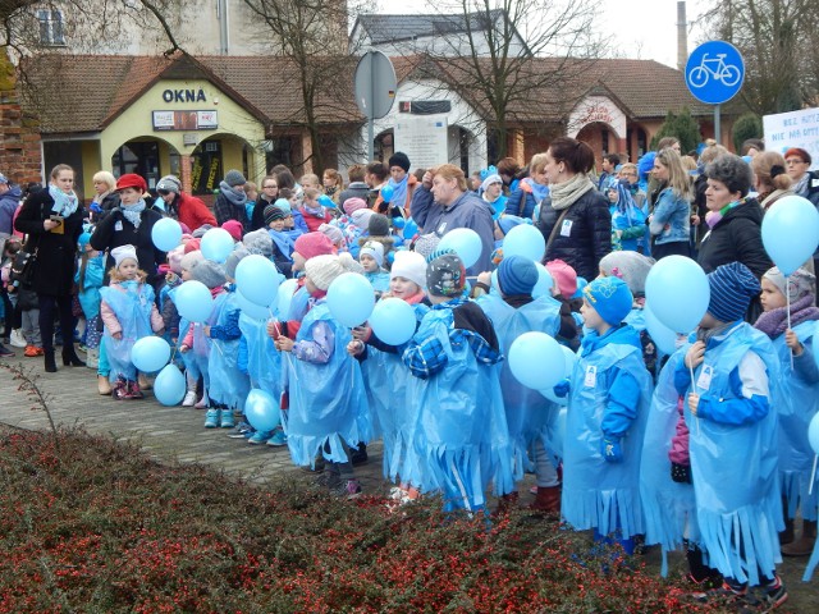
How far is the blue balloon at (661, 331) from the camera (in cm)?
545.7
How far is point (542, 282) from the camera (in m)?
6.41
